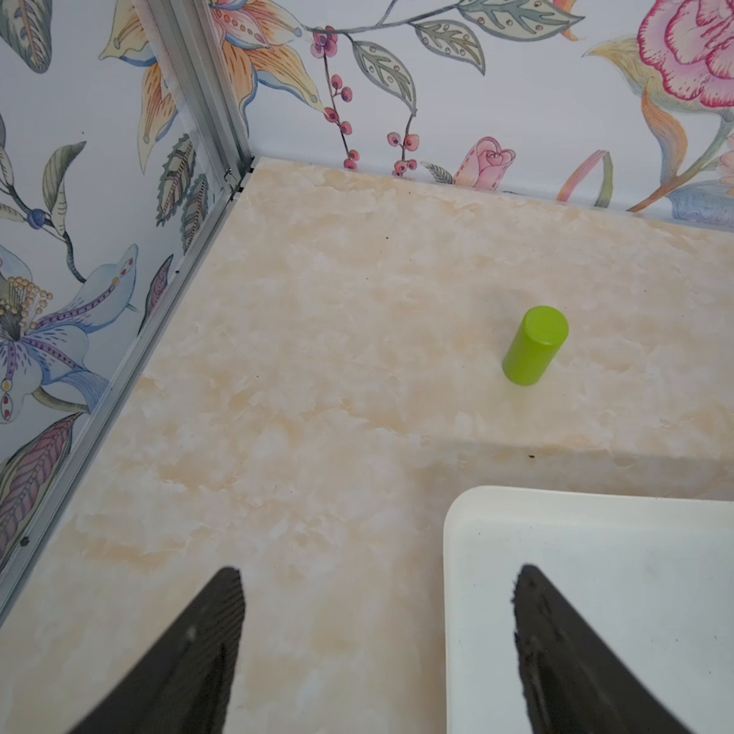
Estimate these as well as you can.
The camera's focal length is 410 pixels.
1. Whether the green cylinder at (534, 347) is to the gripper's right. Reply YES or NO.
YES
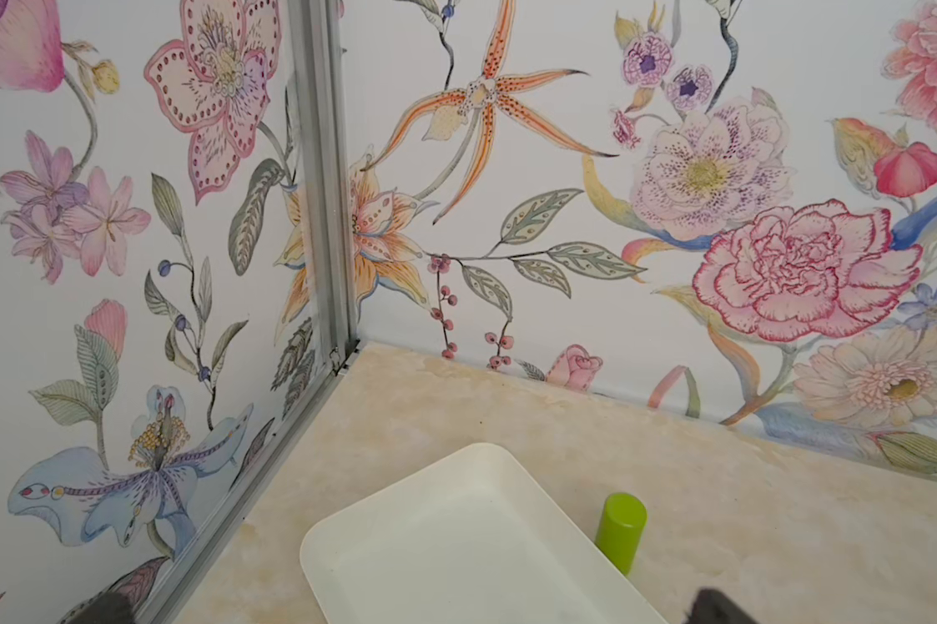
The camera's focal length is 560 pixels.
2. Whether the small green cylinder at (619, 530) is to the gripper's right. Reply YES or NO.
YES
